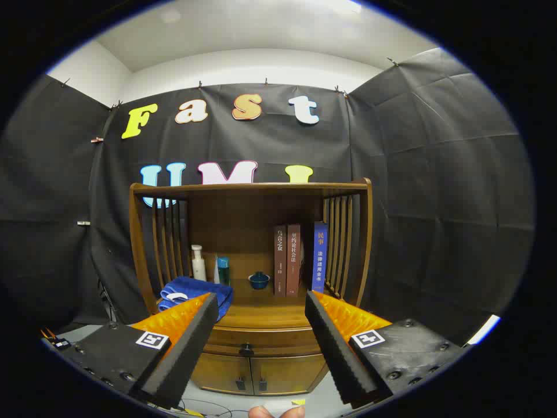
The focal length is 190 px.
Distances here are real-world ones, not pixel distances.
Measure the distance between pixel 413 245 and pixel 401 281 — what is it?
0.225 m

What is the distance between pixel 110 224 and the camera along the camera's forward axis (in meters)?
0.895

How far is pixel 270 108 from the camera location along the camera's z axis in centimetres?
111.1

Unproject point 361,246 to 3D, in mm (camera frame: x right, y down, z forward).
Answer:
(191, 96, 400)

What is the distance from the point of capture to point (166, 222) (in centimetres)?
50.1

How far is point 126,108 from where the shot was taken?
0.926 metres

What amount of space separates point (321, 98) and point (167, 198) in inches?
51.88

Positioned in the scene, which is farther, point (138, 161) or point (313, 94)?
point (313, 94)

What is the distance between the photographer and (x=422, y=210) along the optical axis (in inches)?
27.46

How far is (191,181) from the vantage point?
100.8 centimetres

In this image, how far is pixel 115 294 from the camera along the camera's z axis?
870 mm

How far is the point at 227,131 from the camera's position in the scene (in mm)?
1056

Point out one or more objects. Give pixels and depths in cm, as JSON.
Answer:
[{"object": "blue towel", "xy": [191, 292], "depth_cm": 43.7}, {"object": "white pump bottle", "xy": [199, 263], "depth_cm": 57.2}, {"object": "wooden cabinet", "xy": [249, 244], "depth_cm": 71.1}, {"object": "drawer", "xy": [259, 341], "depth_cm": 35.8}, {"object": "countertop", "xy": [264, 313], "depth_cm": 44.3}, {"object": "small blue bowl", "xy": [259, 280], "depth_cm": 60.0}]

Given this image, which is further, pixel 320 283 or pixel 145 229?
pixel 145 229

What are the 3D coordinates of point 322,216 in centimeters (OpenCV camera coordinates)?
(17.4, 3.4, 72.9)

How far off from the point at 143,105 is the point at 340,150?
1.525m

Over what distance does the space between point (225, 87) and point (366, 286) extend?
179.9cm
